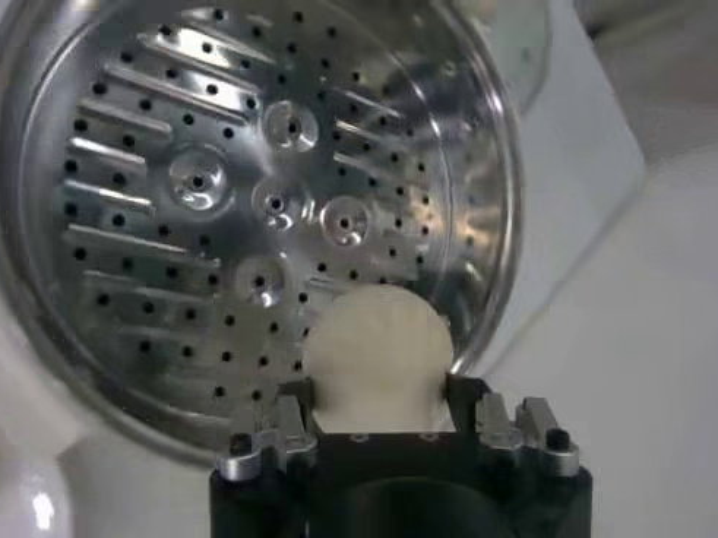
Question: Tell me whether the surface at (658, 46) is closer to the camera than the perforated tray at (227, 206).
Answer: No

